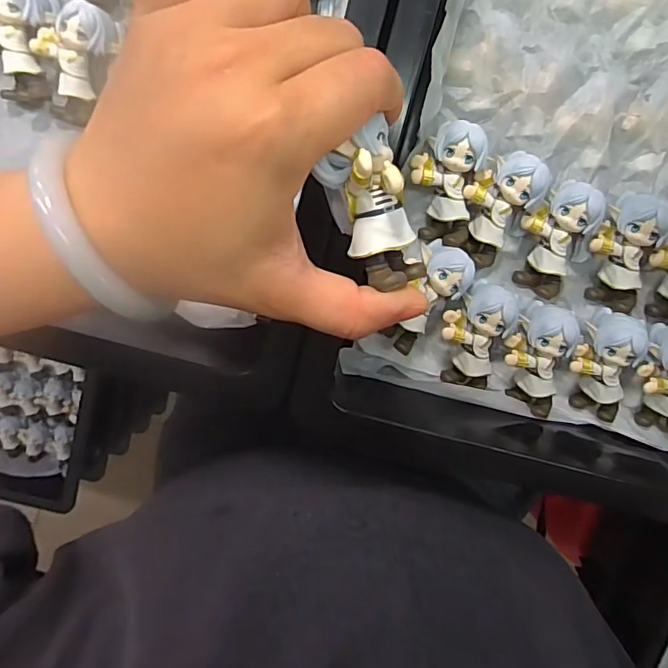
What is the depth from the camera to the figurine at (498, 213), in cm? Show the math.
Edges: (536, 156), (464, 248)
Real size across the line of sight: about 6.2 cm
Size in pixels = sqrt((536 - 464)^2 + (248 - 156)^2) = 117 px
Focal length: about 510 px
Distance = focal length * real size / size in pixels = 510 * 6.2 / 117 = 27.0 cm
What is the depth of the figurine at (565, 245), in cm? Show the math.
Edges: (585, 183), (525, 288)
Real size across the line of sight: about 6.7 cm
Size in pixels = sqrt((585 - 525)^2 + (288 - 183)^2) = 121 px
Distance = focal length * real size / size in pixels = 510 * 6.7 / 121 = 28.2 cm
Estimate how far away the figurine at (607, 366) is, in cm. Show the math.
Edges: (627, 314), (581, 410)
Real size across the line of sight: about 5.9 cm
Size in pixels = sqrt((627 - 581)^2 + (410 - 314)^2) = 106 px
Distance = focal length * real size / size in pixels = 510 * 5.9 / 106 = 28.4 cm
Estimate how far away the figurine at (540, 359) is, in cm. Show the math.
Edges: (571, 311), (530, 411)
Real size across the line of sight: about 6.1 cm
Size in pixels = sqrt((571 - 530)^2 + (411 - 311)^2) = 108 px
Distance = focal length * real size / size in pixels = 510 * 6.1 / 108 = 28.8 cm
